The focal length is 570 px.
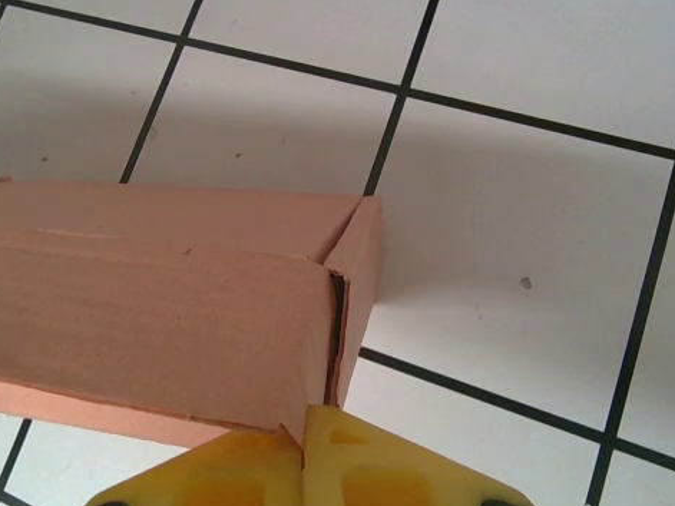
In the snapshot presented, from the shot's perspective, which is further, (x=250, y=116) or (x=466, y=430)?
(x=250, y=116)

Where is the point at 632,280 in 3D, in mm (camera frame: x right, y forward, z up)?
(99, 199, -9)

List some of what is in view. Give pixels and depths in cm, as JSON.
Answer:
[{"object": "paper box", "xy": [89, 293], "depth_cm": 9.4}, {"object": "white tiled table", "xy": [548, 56], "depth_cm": 21.8}]

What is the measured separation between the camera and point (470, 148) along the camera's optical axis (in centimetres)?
21.5

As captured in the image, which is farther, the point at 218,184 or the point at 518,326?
the point at 218,184

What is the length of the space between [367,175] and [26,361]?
0.15 m

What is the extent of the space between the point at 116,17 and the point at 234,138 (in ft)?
0.28

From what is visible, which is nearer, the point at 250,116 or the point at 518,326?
the point at 518,326

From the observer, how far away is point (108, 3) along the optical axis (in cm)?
24.9

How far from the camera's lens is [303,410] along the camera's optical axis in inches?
3.28

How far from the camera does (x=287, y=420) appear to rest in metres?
0.08

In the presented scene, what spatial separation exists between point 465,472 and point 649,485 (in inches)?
5.85

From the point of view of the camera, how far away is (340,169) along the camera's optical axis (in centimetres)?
22.0

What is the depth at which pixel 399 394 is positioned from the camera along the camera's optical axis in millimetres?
201

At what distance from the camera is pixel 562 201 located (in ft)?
0.68

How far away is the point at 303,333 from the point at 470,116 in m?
0.15

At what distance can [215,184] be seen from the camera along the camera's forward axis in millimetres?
225

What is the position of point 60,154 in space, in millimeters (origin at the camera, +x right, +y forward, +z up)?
(-121, 237, 43)
